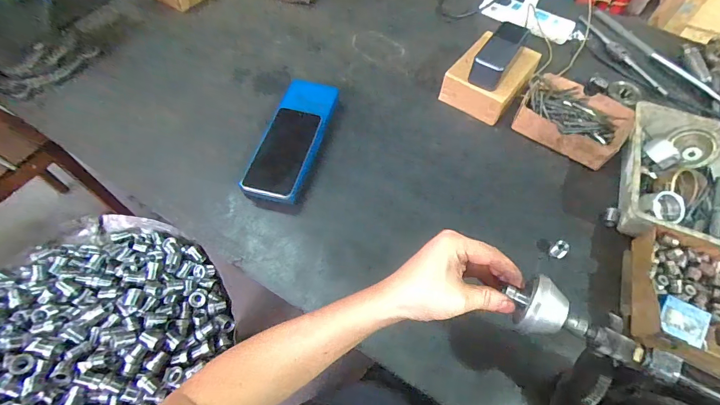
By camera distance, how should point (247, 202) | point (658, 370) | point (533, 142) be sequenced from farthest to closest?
point (533, 142), point (247, 202), point (658, 370)

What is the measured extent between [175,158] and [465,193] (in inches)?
20.59

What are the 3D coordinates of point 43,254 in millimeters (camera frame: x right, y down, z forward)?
(-438, 72, 495)

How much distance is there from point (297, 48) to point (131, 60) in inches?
13.83

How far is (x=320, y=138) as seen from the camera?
603 millimetres

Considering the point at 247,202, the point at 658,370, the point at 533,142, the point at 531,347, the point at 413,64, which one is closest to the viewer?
the point at 658,370

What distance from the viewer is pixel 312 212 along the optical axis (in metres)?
0.540

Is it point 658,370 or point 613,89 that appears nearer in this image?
point 658,370

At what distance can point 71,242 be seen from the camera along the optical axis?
53.0 centimetres

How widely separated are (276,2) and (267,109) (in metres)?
0.381

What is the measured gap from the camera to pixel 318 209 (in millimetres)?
542

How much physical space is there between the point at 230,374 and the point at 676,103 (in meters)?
0.893

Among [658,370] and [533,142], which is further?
[533,142]

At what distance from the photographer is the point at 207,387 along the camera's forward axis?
295 mm

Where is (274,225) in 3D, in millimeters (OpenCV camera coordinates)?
(-128, 34, 535)

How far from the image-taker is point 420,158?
626mm

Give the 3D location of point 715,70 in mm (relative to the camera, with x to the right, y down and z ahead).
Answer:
(732, -272, 736)

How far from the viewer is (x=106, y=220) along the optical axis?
557mm

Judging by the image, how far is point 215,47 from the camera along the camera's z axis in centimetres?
78.7

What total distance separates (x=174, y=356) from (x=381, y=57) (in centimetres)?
65.3

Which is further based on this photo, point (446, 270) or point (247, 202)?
point (247, 202)

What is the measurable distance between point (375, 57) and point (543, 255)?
512 mm

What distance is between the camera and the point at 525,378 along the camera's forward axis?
1.422 ft
